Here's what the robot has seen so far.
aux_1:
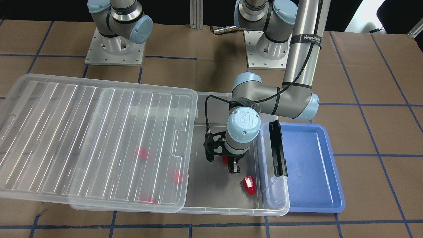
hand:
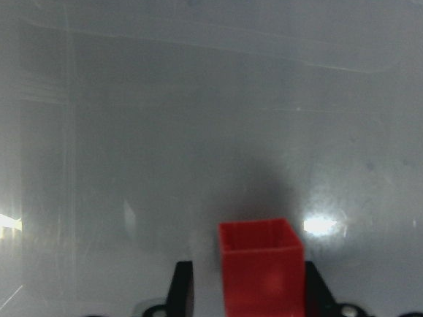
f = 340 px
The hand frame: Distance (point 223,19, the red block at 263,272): 10.7 centimetres
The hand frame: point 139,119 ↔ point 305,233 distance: 9.7 centimetres
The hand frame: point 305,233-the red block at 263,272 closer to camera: the red block at 263,272
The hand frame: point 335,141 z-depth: 15.9 centimetres
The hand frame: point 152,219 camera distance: 16.1 centimetres
